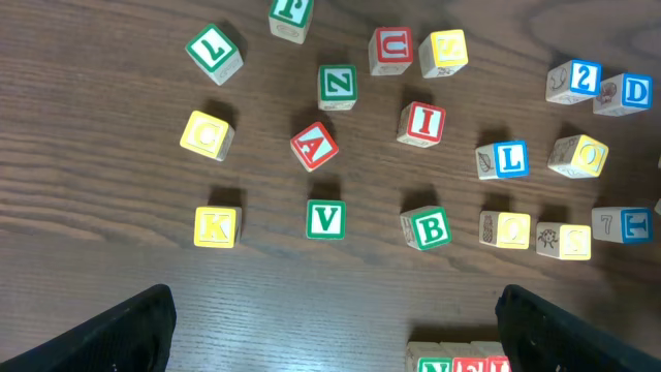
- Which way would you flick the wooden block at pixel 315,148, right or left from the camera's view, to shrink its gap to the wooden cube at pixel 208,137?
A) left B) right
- A
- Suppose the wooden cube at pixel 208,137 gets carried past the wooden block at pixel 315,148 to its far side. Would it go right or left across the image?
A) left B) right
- B
